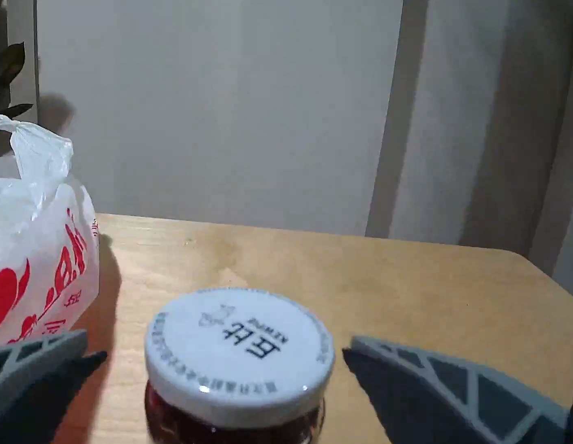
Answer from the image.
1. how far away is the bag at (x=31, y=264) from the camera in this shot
15.4 centimetres
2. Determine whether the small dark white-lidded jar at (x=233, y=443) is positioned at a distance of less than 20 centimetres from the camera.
Yes
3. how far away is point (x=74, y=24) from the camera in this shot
132.6 centimetres
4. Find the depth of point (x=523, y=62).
150.4 centimetres
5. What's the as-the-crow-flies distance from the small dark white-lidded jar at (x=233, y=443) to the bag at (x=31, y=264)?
11.9 centimetres
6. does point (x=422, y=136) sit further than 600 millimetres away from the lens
Yes
